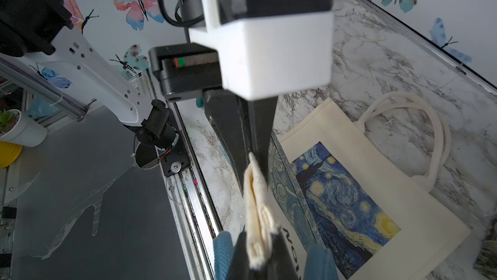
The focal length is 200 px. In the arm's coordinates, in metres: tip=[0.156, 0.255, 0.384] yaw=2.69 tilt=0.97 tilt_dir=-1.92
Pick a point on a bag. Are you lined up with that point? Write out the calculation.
Bag: at (256, 195)
Going straight down, the gripper lands at: (280, 247)
Gap right in the picture: about 0.001 m
Gap up in the picture: about 0.021 m
Picture right, in the arm's axes = (cos(yaw), sin(yaw)) = (cos(2.69), sin(2.69)) = (-0.900, 0.436)
Picture up, in the arm's axes = (-sin(yaw), cos(yaw)) = (-0.436, -0.900)
Move = gap right * picture right + gap up * picture up = 0.001 * (-0.900, 0.436) + 0.021 * (-0.436, -0.900) = (-0.010, -0.018) m
New position = tip + move = (0.156, 0.255) + (-0.010, -0.018) = (0.146, 0.237) m
Length of the move = sqrt((-0.010)^2 + (-0.018)^2) = 0.021 m
Lined up (within 0.02 m)? 0.021 >= 0.02, so no
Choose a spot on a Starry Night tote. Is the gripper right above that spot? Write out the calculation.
Starry Night tote: at (370, 200)
Going straight down, the gripper lands at: (280, 247)
Gap right in the picture: about 0.196 m
Gap up in the picture: about 0.085 m
Picture right, in the arm's axes = (cos(yaw), sin(yaw)) = (cos(2.69), sin(2.69)) = (-0.900, 0.436)
Picture up, in the arm's axes = (-sin(yaw), cos(yaw)) = (-0.436, -0.900)
Move = gap right * picture right + gap up * picture up = 0.196 * (-0.900, 0.436) + 0.085 * (-0.436, -0.900) = (-0.213, 0.009) m
New position = tip + move = (0.156, 0.255) + (-0.213, 0.009) = (-0.057, 0.264) m
Length of the move = sqrt((-0.213)^2 + 0.009^2) = 0.213 m
Lined up (within 0.02 m)? 0.213 >= 0.02, so no
